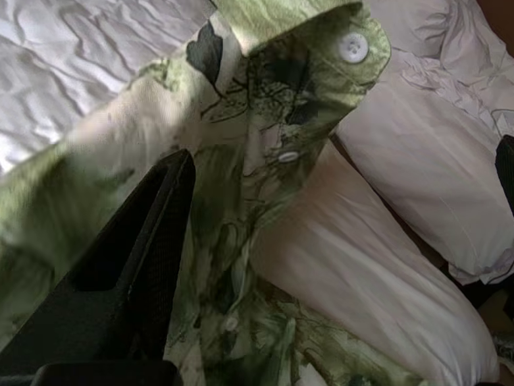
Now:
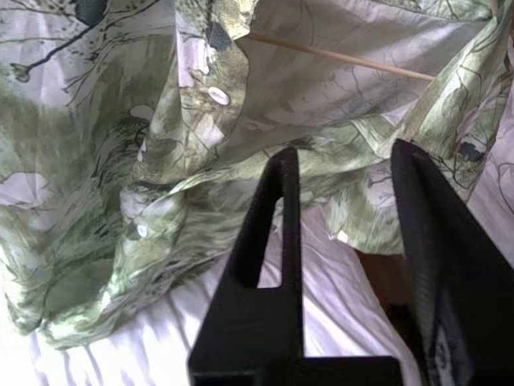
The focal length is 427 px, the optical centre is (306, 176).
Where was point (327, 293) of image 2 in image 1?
[364, 236]
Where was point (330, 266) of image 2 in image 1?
[360, 210]
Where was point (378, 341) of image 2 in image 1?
[433, 286]
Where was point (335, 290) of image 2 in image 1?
[373, 233]
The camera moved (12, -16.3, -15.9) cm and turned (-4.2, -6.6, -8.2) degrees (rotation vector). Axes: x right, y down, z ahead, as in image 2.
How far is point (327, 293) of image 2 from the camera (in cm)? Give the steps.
Match in image 1: (364, 236)
Lens distortion: small
Corrected for the turn = (364, 236) rotated by (4.2, 6.6, 8.2) degrees = (407, 217)
Shift in x = 407 - 327 = 80 px
Pixels from centre = 407 - 306 = 101 px
Depth = (focal length * move right - pixels from centre * move ahead) / shift = (427 * 12 - 101 * (-15.9)) / 80 = (5124 - (-1605.9)) / 80 = 6729.9 / 80 = 84.1 cm
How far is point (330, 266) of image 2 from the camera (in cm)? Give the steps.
Match in image 1: (360, 210)
Lens distortion: small
Corrected for the turn = (360, 210) rotated by (4.2, 6.6, 8.2) degrees = (407, 190)
Shift in x = 407 - 330 = 77 px
Pixels from centre = 407 - 306 = 101 px
Depth = (focal length * move right - pixels from centre * move ahead) / shift = (427 * 12 - 101 * (-15.9)) / 77 = (5124 - (-1605.9)) / 77 = 6729.9 / 77 = 87.4 cm
